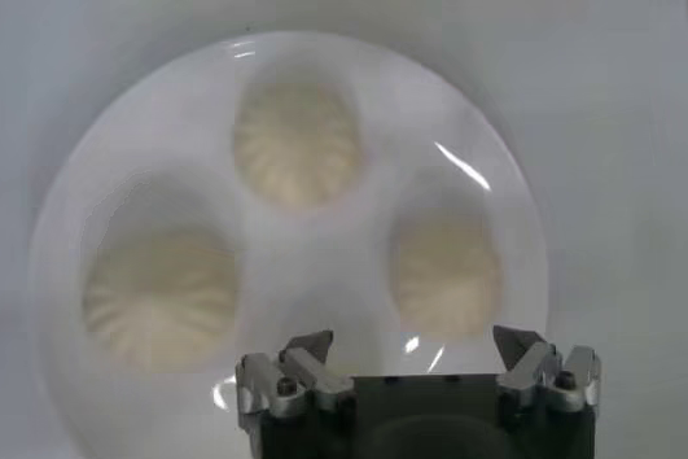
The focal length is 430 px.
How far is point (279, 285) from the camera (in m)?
0.28
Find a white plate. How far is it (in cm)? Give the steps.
Location: (148, 179)
Edges: (38, 341), (503, 145)
Apparent size = sqrt((503 - 38)**2 + (341 - 145)**2) = 505 px
Physical size ~ 30.8 cm
Distance from the camera = focal length * physical size / apparent size = 430 * 30.8 / 505 = 26.2 cm
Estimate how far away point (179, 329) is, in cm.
22.2
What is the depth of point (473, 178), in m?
0.32
